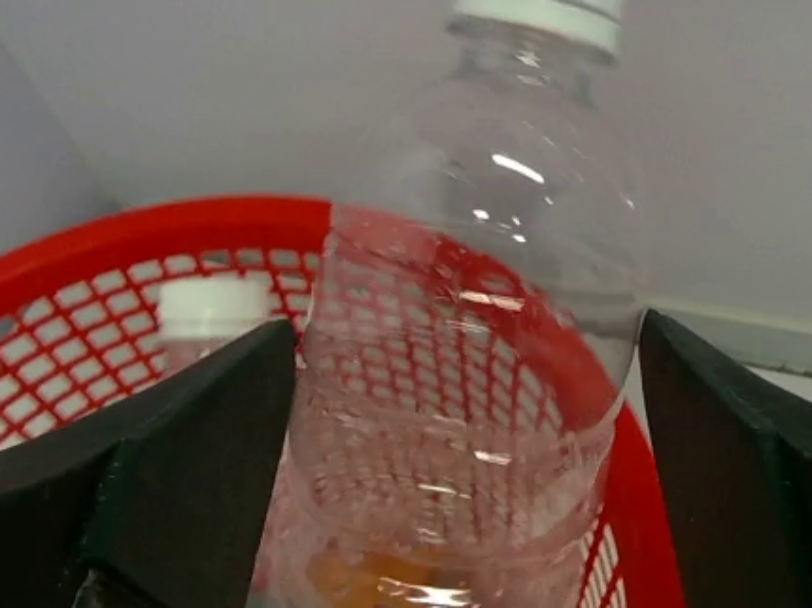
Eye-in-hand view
What's the biggest dimension of the white cap at x=206, y=304? -> 0.032 m
width check, the white cap at x=206, y=304 vs 0.04 m: is it wider -> no
How far from the camera would you say the white cap at x=206, y=304 is? -> 0.214 m
